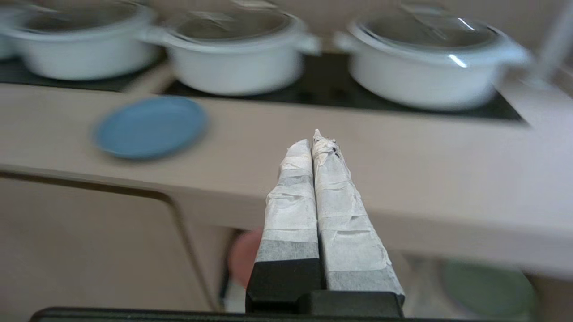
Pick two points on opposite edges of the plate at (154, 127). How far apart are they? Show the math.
Physical size ≈ 19.6 cm
Edge pixels: (96, 145), (205, 113)
Size in pixels = √((205 − 96)² + (145 − 113)²) = 114 px
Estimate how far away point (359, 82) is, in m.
0.706
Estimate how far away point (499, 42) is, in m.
0.608
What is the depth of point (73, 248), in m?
0.639
